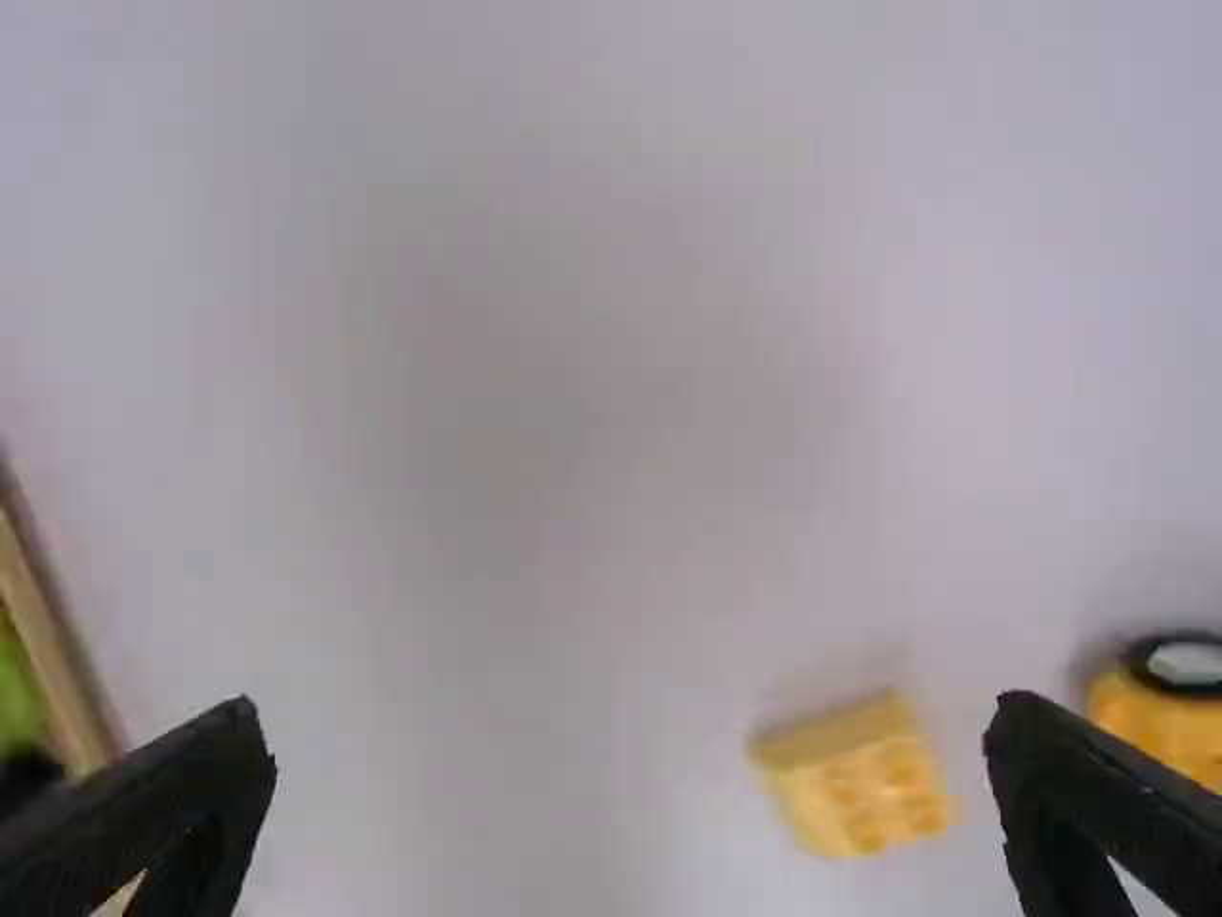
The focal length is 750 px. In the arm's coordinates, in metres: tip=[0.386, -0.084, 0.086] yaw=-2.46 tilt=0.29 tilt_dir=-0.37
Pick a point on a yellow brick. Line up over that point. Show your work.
Yellow brick: pixel (854, 774)
Spot straight below the gripper: (691, 508)
Error right in the image ≈ 0.046 m
Error up in the image ≈ -0.067 m
Image right, in the arm's axes = (cos(yaw), sin(yaw)) = (cos(-2.46), sin(-2.46)) = (-0.777, -0.630)
Image up, in the arm's axes = (-sin(yaw), cos(yaw)) = (0.630, -0.777)
Move = error right × image right + error up × image up = 0.046 × (-0.777, -0.630) + (-0.067) × (0.630, -0.777) = (-0.078, 0.023) m
Goal = tip + move = (0.386, -0.084) + (-0.078, 0.023) = (0.308, -0.061) m
Length of the move = √((-0.078)² + 0.023²) = 0.081 m
Lined up before moving (within 0.02 m)? 0.081 ≥ 0.02, so no
